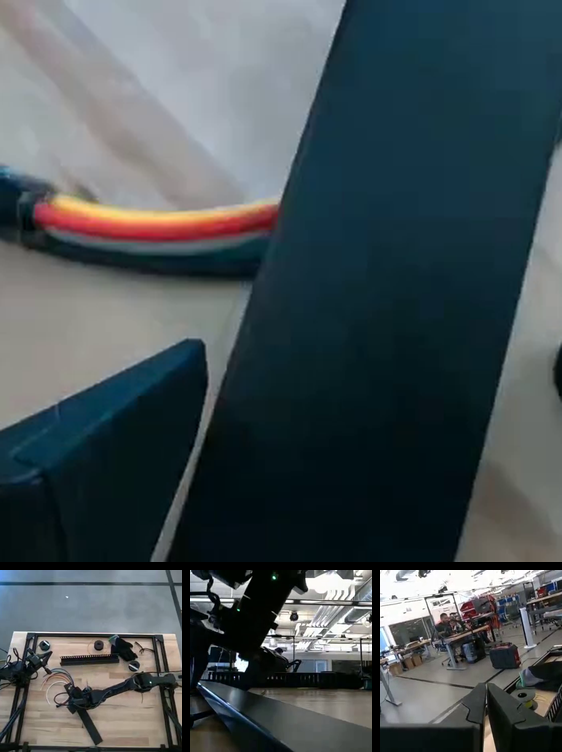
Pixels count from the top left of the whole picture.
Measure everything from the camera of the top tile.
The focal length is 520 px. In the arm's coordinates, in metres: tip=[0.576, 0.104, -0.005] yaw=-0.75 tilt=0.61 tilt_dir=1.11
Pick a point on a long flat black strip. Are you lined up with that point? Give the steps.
Long flat black strip: at (407, 260)
Going straight down, the gripper lands at: (392, 364)
Offset right in the picture ≈ 0.005 m
Offset up in the picture ≈ 0.018 m
Picture right, in the arm's axes = (cos(yaw), sin(yaw)) = (cos(-0.75), sin(-0.75)) = (0.732, -0.682)
Picture up, in the arm's axes = (-sin(yaw), cos(yaw)) = (0.682, 0.732)
Move = offset right * picture right + offset up * picture up = 0.005 * (0.732, -0.682) + 0.018 * (0.682, 0.732) = (0.016, 0.010) m
Goal = tip + move = (0.576, 0.104) + (0.016, 0.010) = (0.592, 0.114) m
Length of the move = sqrt(0.016^2 + 0.010^2) = 0.019 m
Lined up (within 0.02 m)? 0.019 < 0.02, so yes
